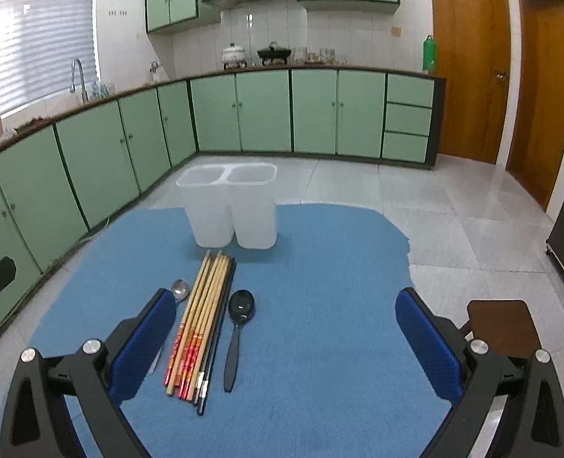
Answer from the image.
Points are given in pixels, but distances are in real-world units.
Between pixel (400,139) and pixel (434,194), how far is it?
About 52.8 cm, straight-line.
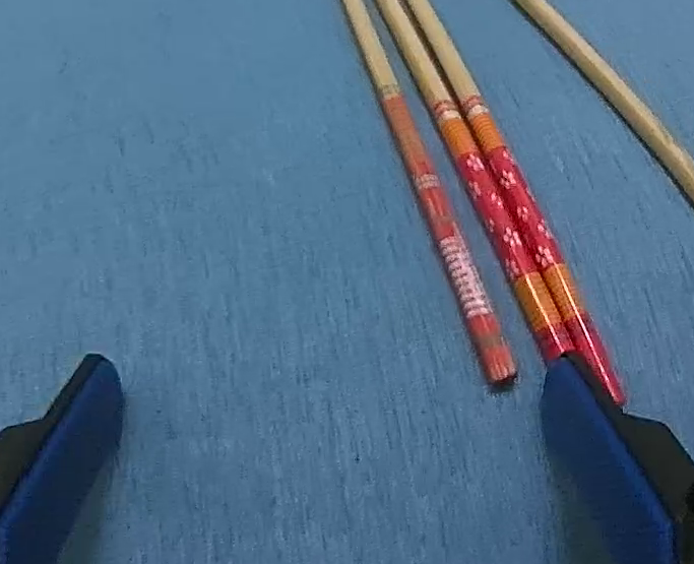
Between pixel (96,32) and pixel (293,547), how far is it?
About 16.0 cm, straight-line.
